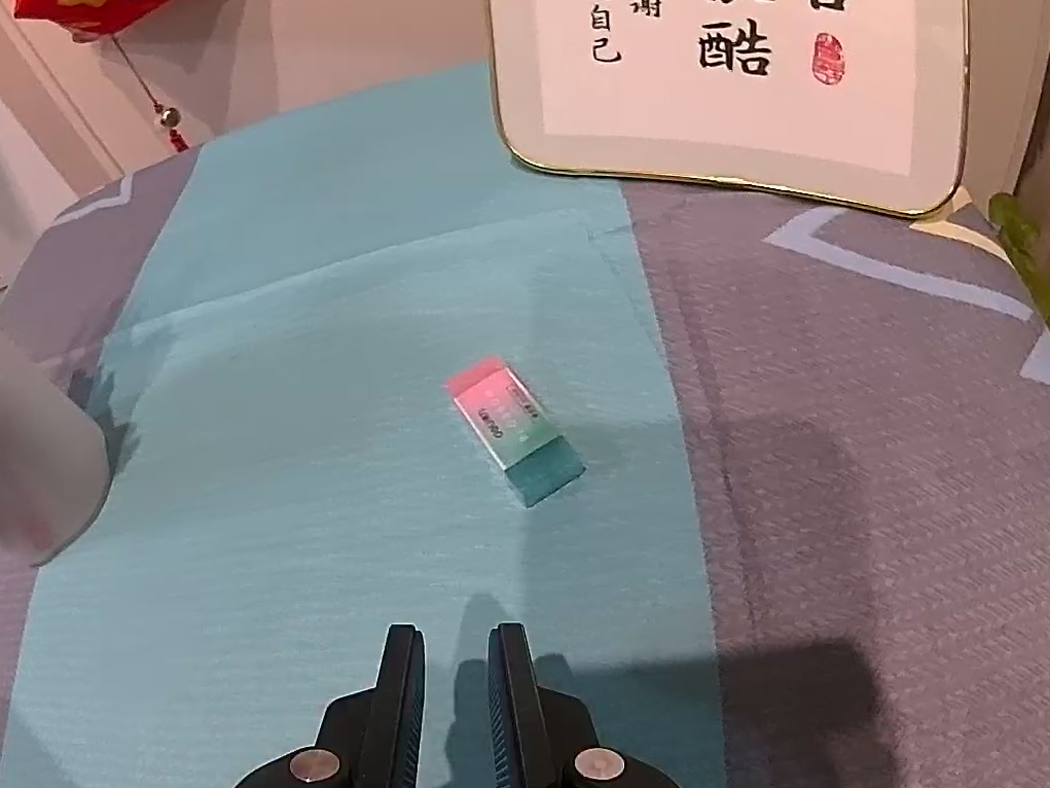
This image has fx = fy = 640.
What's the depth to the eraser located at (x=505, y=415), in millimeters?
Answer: 183 mm
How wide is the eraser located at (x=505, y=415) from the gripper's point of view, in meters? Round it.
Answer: 0.02 m
